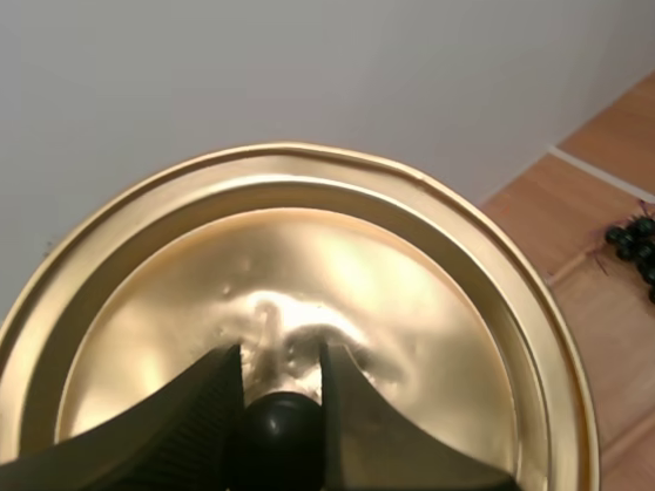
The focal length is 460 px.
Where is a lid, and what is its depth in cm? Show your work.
Location: (276, 247)
Opposite edges: (20, 295), (575, 352)
Size in the image = √((575 − 20)² + (352 − 295)²) = 558 px
Real size ≈ 15.9 cm
Distance from the camera = focal length × real size ÷ size in the image = 460 × 15.9 ÷ 558 = 13.1 cm
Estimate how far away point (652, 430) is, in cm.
40.5
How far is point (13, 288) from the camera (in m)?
0.346
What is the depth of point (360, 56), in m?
0.389
